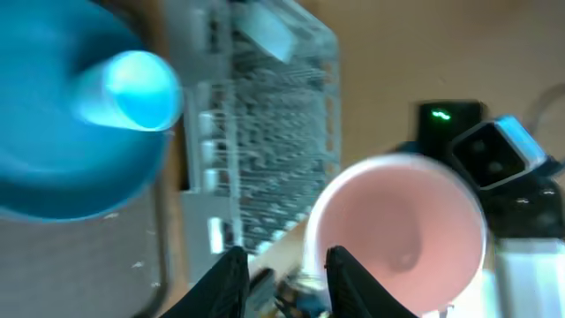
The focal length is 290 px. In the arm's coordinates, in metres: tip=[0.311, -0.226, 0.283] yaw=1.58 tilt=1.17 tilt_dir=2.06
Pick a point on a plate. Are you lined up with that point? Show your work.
Plate: pixel (53, 168)
Where the gripper would land, going straight down: left of the image
Error right in the image ≈ 0.068 m
Error up in the image ≈ 0.020 m
Image right, in the arm's axes = (cos(yaw), sin(yaw)) = (cos(1.58), sin(1.58)) = (-0.009, 1.000)
Image up, in the arm's axes = (-sin(yaw), cos(yaw)) = (-1.000, -0.009)
Move = error right × image right + error up × image up = 0.068 × (-0.009, 1.000) + 0.020 × (-1.000, -0.009) = (-0.021, 0.068) m
Target = tip + move = (0.311, -0.226) + (-0.021, 0.068) = (0.290, -0.158) m
Length of the move = √((-0.021)² + 0.068²) = 0.071 m
Lined up (within 0.02 m)? 0.071 ≥ 0.02, so no
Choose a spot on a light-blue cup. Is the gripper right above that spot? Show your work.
Light-blue cup: pixel (132, 88)
Where the gripper would land, going straight down: left of the image
Error right in the image ≈ 0.109 m
Error up in the image ≈ 0.101 m
Image right, in the arm's axes = (cos(yaw), sin(yaw)) = (cos(1.58), sin(1.58)) = (-0.009, 1.000)
Image up, in the arm's axes = (-sin(yaw), cos(yaw)) = (-1.000, -0.009)
Move = error right × image right + error up × image up = 0.109 × (-0.009, 1.000) + 0.101 × (-1.000, -0.009) = (-0.102, 0.108) m
Target = tip + move = (0.311, -0.226) + (-0.102, 0.108) = (0.209, -0.118) m
Length of the move = √((-0.102)² + 0.108²) = 0.149 m
Lined up (within 0.02 m)? 0.149 ≥ 0.02, so no
